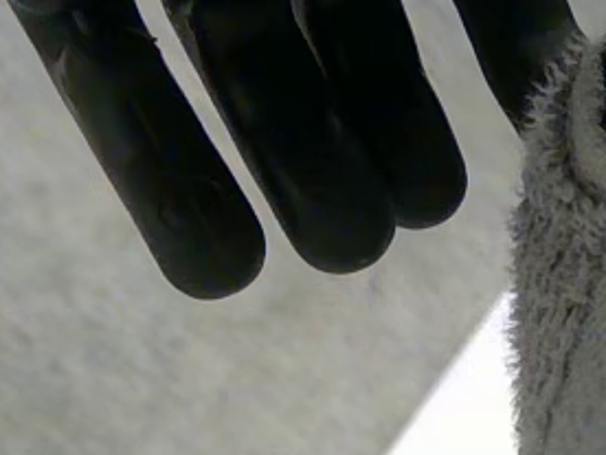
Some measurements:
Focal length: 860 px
[request] What is the depth value of the point at column 176, row 401? (in cm)
[reply] 67.3
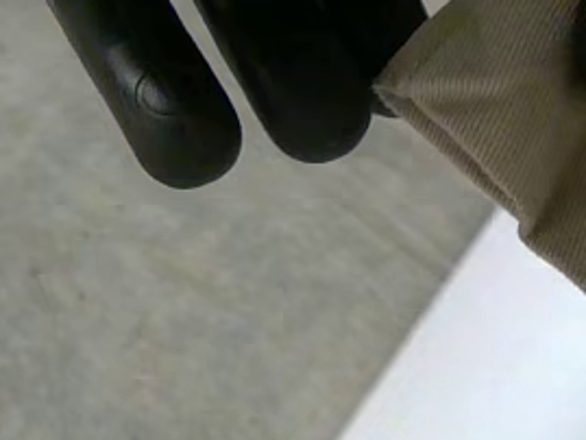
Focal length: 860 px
[request] What is the depth value of the point at column 114, row 323? (in cm)
[reply] 54.0
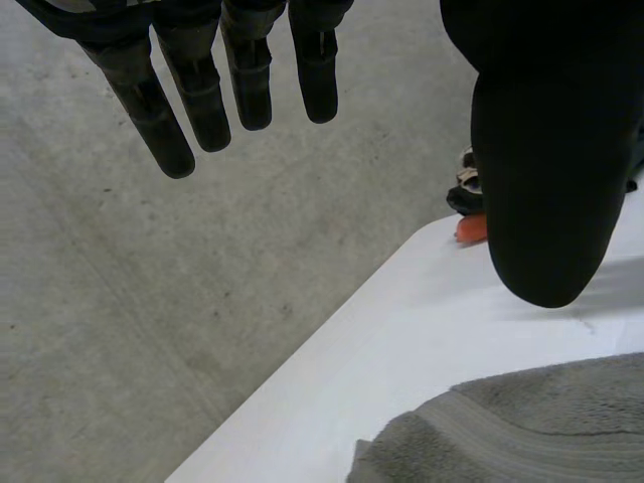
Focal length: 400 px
[request] What is the depth value of the point at column 390, row 36? (in cm)
[reply] 110.3
